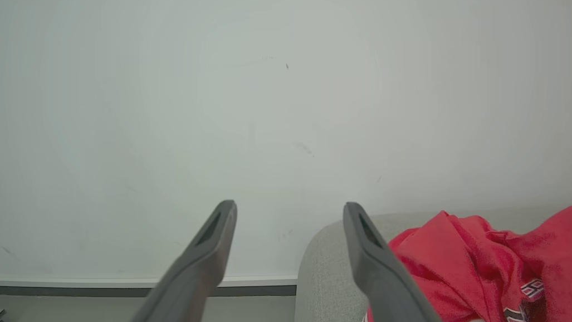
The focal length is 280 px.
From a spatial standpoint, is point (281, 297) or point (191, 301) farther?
point (281, 297)

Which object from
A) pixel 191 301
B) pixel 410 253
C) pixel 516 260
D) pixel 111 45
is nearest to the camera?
pixel 191 301

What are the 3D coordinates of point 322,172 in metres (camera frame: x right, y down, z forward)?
(0.077, 0.026, 0.588)

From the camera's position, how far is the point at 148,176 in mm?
627

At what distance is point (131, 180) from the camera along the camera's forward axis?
63.4 cm

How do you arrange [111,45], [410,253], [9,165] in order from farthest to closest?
[9,165] → [111,45] → [410,253]

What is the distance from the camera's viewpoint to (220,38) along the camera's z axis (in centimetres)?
51.5

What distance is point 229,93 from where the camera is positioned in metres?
0.547

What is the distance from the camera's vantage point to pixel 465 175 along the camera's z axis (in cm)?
55.8

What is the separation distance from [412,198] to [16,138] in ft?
2.972

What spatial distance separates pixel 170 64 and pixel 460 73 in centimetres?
53.4

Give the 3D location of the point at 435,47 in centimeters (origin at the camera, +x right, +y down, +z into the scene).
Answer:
(25.8, -19.6, 48.4)

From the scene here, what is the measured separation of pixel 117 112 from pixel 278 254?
0.482 metres

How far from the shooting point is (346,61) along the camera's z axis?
508 mm

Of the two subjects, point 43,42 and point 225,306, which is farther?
point 225,306

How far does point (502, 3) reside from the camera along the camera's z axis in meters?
0.450

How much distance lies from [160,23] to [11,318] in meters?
0.938

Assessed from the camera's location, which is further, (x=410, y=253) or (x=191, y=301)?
(x=410, y=253)

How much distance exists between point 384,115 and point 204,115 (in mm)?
357

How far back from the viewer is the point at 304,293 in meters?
0.382

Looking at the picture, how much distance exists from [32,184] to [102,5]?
0.470 m

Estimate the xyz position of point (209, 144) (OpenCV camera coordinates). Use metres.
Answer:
(-0.164, -0.035, 0.587)

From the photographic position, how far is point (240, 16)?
500mm
